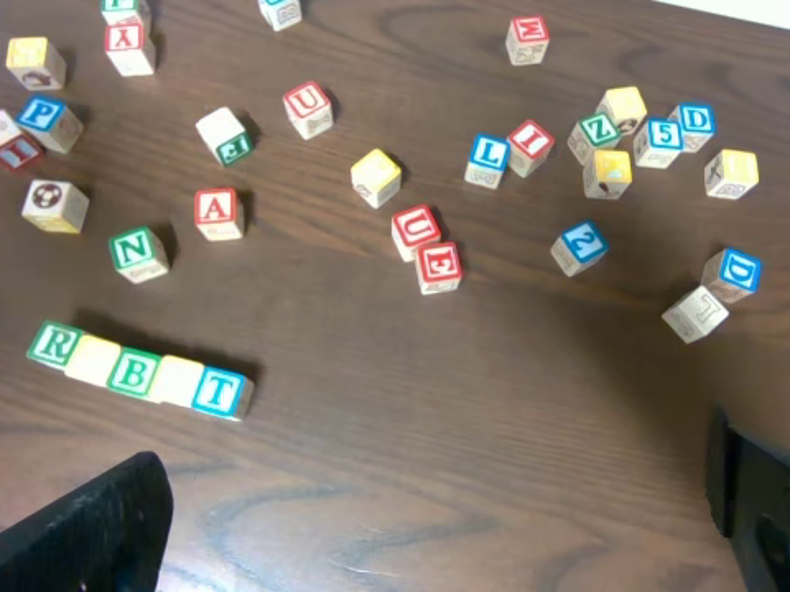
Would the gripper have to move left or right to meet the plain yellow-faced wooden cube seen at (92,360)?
The plain yellow-faced wooden cube seen at (92,360)? left.

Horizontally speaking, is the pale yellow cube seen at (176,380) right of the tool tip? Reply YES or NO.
NO.

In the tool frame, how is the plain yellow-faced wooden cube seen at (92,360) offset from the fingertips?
Go 234 mm to the left, 126 mm down and 244 mm forward.

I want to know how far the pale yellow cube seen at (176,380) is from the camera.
369 mm, roughly.

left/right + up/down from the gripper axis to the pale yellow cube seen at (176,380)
The in-plane displacement from the gripper axis to the pale yellow cube seen at (176,380) amounts to 175 mm to the left and 138 mm down.

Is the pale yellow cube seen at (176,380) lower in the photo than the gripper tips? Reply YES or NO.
NO.

